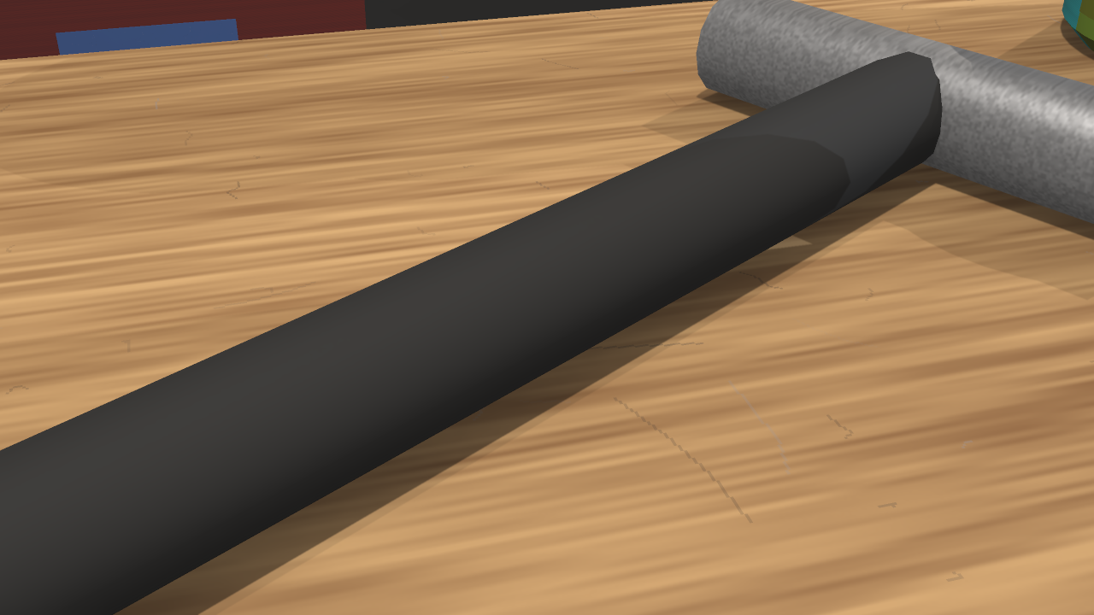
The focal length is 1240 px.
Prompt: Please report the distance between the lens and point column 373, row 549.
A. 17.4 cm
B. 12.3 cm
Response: A. 17.4 cm

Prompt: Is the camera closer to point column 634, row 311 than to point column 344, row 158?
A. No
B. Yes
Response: B. Yes

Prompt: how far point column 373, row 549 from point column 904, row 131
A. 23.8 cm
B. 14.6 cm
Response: B. 14.6 cm

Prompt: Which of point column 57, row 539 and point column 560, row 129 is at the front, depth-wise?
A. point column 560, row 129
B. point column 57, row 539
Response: B. point column 57, row 539

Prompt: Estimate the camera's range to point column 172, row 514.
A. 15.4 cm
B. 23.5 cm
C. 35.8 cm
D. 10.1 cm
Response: A. 15.4 cm

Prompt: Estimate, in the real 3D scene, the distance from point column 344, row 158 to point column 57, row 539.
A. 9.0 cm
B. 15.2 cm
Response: B. 15.2 cm

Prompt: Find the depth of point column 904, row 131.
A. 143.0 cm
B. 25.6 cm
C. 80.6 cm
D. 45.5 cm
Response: B. 25.6 cm

